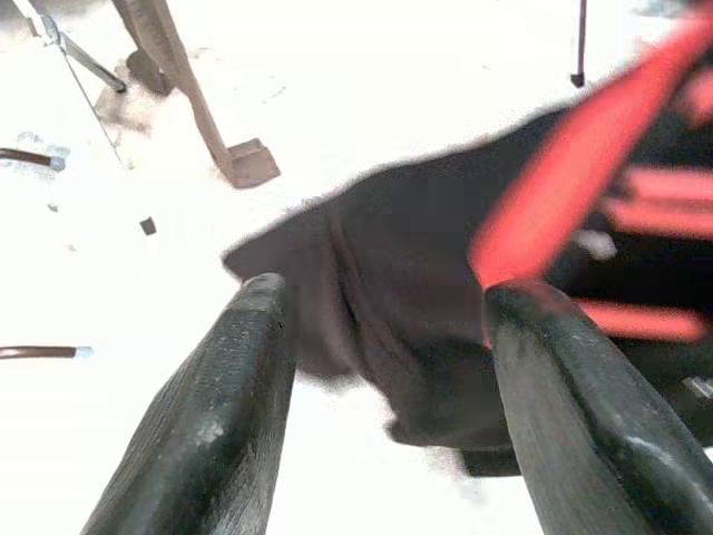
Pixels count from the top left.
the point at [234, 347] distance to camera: 6.4 centimetres.
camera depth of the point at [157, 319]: 85.0 centimetres.
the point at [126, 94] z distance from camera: 113.3 centimetres.
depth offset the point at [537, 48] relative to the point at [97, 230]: 30.0 centimetres.
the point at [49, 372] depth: 79.9 centimetres.
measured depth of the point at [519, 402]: 8.1 centimetres.
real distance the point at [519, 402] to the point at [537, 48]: 139.3 centimetres.
